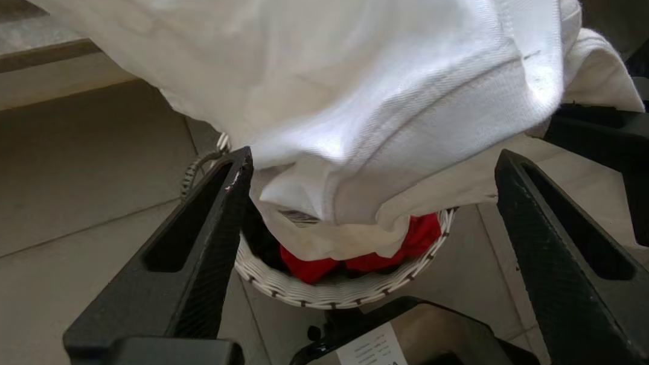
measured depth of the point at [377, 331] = 26.1 inches
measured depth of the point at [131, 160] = 33.5 inches
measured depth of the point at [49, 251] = 31.3 inches
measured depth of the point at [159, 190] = 33.9 inches
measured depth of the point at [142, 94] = 33.8 inches
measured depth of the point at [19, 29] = 22.3 inches
